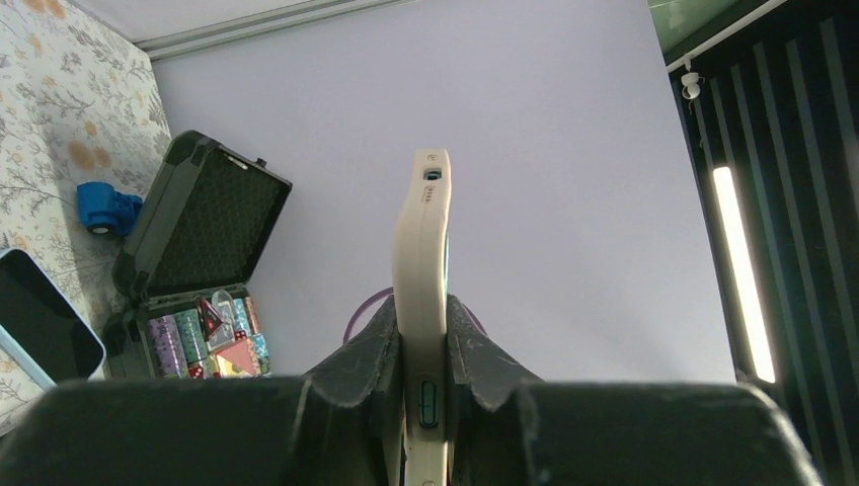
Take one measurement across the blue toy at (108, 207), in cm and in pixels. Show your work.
Actual size: about 5.8 cm
Edge pixels: (106, 232), (110, 186)
Apparent size = sqrt((110 - 106)^2 + (232 - 186)^2) = 46 px
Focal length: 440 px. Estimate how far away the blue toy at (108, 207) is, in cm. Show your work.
Depth = focal length * actual size / apparent size = 440 * 5.8 / 46 = 55.5 cm
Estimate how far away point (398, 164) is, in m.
0.839
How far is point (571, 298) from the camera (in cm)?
84.5
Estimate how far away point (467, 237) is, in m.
0.840
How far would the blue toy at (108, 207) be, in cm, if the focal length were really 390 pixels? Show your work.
Depth = focal length * actual size / apparent size = 390 * 5.8 / 46 = 49.2 cm
